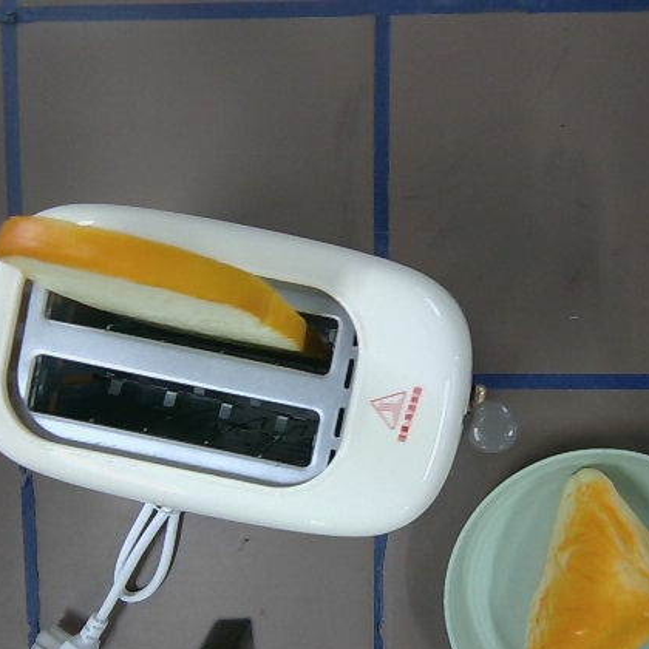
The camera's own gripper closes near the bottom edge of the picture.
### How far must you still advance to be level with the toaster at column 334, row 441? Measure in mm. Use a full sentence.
The toaster at column 334, row 441 lies ahead of the gripper tips, along the gripper axis, by 159 millimetres.

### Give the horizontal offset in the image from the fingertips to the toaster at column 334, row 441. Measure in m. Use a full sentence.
The sideways correction needed to align the end effector with the toaster at column 334, row 441 is 0.048 metres to the left.

